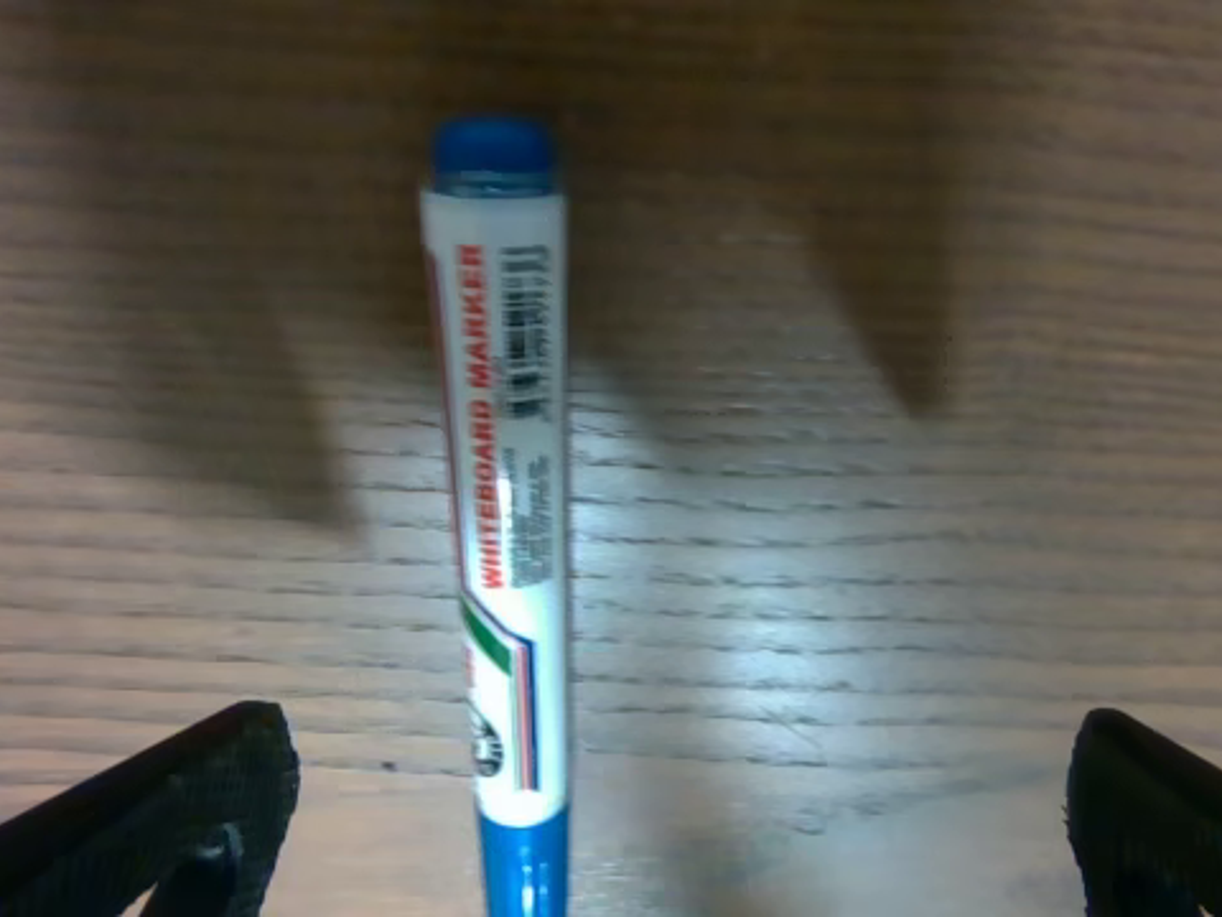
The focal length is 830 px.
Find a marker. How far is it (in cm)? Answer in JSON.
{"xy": [492, 199], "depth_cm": 8.8}
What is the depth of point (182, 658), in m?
0.126
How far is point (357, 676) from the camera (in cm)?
13.0
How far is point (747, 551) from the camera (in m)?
0.127
